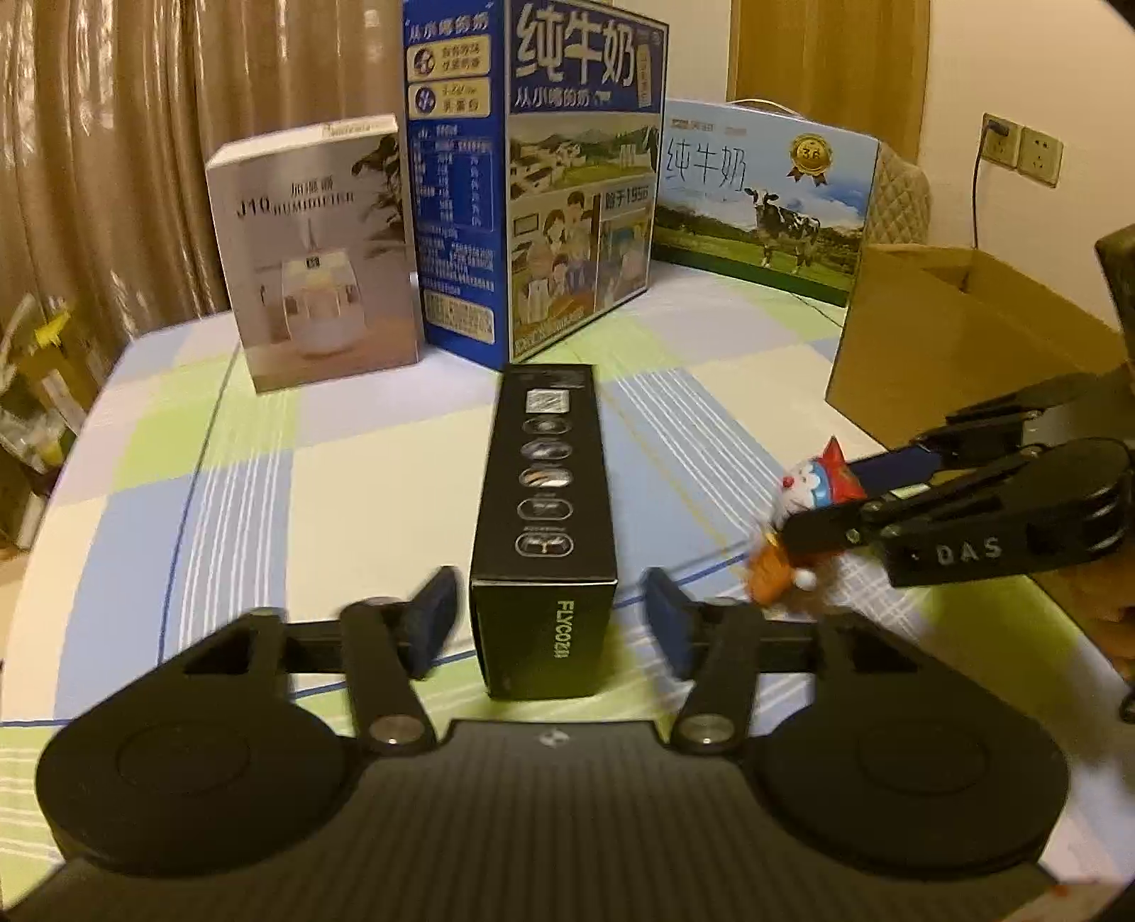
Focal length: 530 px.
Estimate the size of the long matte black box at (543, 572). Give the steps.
Physical span ~ 13.6 cm
Opposite edges: (543, 365), (543, 698)
Span in pixels = 698 - 365 = 333 px
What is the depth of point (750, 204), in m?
0.513
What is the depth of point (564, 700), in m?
0.196
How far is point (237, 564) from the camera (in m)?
0.239
